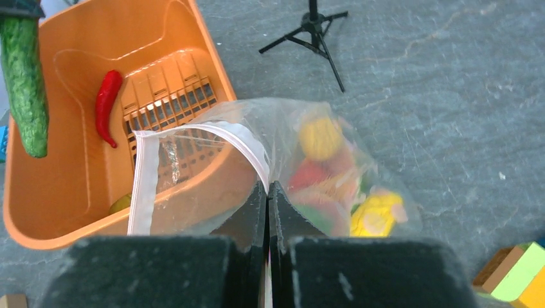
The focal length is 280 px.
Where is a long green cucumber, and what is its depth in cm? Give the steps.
Location: (21, 64)
Edge pixels: (16, 17), (33, 157)
Apparent size = √((33 − 16)² + (157 − 17)²) = 141 px
True size ≈ 12.1 cm
Depth = focal length × true size / apparent size = 280 × 12.1 / 141 = 24.0 cm
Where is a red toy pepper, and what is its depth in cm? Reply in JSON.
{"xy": [112, 81], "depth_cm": 52.0}
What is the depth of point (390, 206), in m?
0.373
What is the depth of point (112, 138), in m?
0.493
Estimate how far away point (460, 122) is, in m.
0.411
